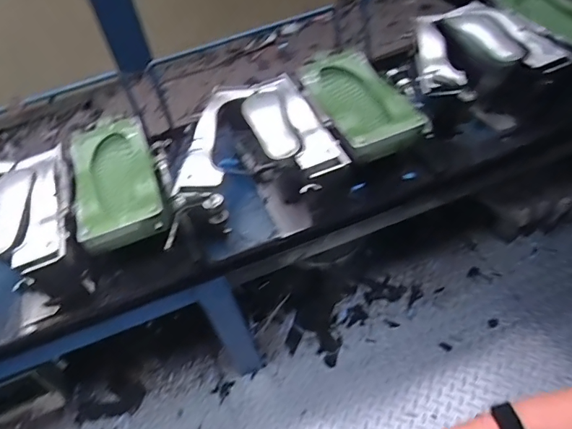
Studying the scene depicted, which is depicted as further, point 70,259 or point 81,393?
point 81,393

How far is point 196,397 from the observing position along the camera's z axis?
1.531 metres

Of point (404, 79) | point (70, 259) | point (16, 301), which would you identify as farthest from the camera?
point (404, 79)

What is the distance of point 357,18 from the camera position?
1658mm

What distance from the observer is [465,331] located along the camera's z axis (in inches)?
62.75

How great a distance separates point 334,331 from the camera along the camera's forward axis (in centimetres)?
168.7

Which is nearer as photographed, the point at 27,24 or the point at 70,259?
the point at 70,259

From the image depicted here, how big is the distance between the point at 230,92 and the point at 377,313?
0.973 metres

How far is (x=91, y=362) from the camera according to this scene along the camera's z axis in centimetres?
171.4

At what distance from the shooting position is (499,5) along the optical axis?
1.497 m

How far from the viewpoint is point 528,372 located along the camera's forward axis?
1473 millimetres

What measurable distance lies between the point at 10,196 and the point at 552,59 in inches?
53.34

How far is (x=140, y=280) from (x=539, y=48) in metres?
1.162

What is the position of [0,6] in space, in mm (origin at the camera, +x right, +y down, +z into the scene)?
(-912, -665, 1482)

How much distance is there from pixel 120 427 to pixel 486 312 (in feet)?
4.249

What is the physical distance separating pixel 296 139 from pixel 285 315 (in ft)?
2.827

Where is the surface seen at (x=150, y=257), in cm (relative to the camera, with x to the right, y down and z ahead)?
(-30.0, 9.5, 102.9)

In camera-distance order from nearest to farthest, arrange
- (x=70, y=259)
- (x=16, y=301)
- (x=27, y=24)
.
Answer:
(x=70, y=259) < (x=16, y=301) < (x=27, y=24)

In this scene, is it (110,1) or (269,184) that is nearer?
(269,184)

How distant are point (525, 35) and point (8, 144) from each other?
1709mm

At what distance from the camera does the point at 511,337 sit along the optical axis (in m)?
1.560

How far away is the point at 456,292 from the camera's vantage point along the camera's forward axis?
172.5 cm

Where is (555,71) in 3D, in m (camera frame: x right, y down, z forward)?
(0.702, -0.372, 1.224)
